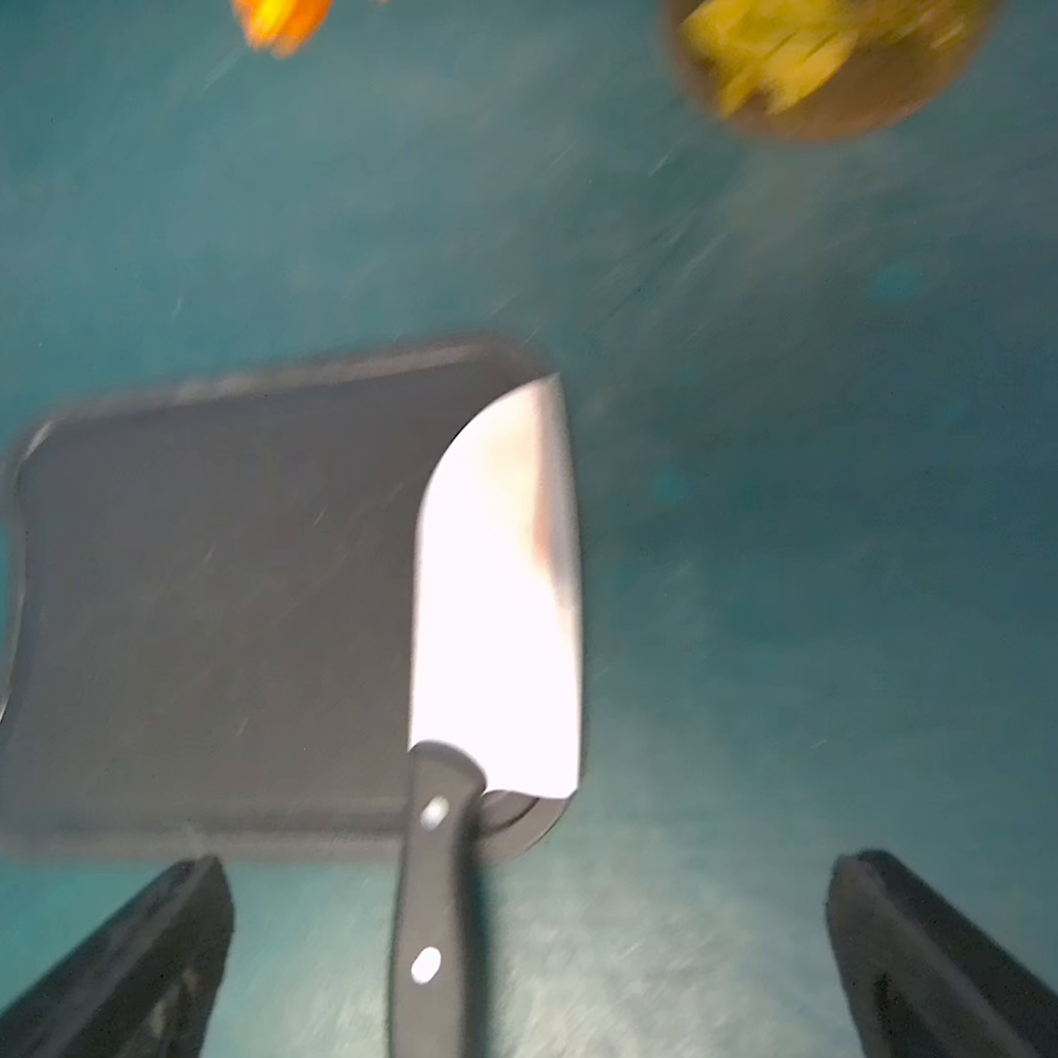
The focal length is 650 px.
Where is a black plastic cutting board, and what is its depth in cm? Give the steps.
Position in the image: (189, 721)
Edges: (241, 376), (244, 856)
Span in the image = √((244 − 241)² + (856 − 376)²) = 480 px
Real span ≈ 20.8 cm
Depth = focal length × real span ÷ span in the image = 650 × 20.8 ÷ 480 = 28.2 cm
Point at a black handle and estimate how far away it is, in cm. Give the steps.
Position in the image: (434, 1047)
Edges: (393, 944), (470, 945)
Span in the image = √((470 − 393)² + (945 − 944)²) = 77 px
Real span ≈ 2.9 cm
Depth = focal length × real span ÷ span in the image = 650 × 2.9 ÷ 77 = 24.5 cm
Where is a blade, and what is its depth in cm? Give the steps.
Position in the image: (499, 535)
Edges: (494, 789), (503, 396)
Span in the image = √((503 − 494)² + (789 − 396)²) = 393 px
Real span ≈ 15.5 cm
Depth = focal length × real span ÷ span in the image = 650 × 15.5 ÷ 393 = 25.6 cm
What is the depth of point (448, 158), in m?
0.33
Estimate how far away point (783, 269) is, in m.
0.28
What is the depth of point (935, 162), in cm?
27.4
